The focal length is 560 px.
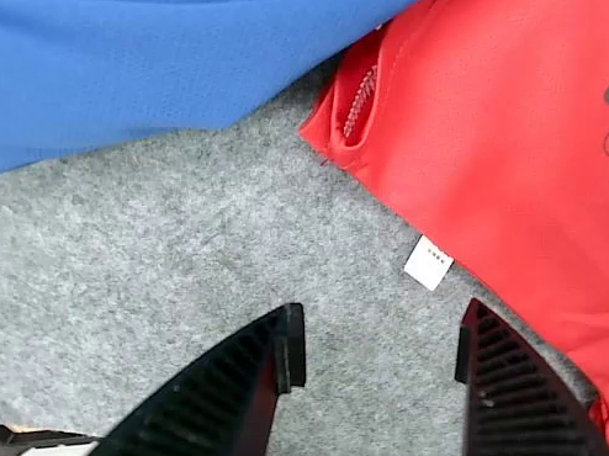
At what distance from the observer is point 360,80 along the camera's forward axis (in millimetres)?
181

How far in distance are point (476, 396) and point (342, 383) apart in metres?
0.156

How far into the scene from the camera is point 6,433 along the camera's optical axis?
0.263m

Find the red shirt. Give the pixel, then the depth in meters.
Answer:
[561, 186], 0.192 meters

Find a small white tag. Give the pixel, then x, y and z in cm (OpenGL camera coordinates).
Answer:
(428,263), at (5.0, -1.4, -22.3)

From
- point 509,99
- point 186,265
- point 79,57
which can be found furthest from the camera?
point 186,265

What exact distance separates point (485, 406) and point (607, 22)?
0.454 feet

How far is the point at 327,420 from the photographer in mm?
257

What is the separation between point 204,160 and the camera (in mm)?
209

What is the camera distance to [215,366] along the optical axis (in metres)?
0.110

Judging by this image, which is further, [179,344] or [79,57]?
[179,344]

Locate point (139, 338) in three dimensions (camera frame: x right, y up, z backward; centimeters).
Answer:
(-6.9, -4.7, -24.0)

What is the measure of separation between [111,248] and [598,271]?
0.608ft

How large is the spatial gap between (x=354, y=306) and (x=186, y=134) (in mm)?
96

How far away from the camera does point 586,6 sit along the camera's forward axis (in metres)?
0.171

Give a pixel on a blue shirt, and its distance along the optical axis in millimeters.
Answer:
(130, 38), 139 millimeters

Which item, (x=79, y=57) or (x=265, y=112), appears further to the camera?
(x=265, y=112)

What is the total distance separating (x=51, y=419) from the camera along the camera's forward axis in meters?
0.258

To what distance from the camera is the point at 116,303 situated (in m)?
0.234

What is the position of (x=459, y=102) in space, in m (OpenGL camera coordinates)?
(0.050, 0.041, -0.181)
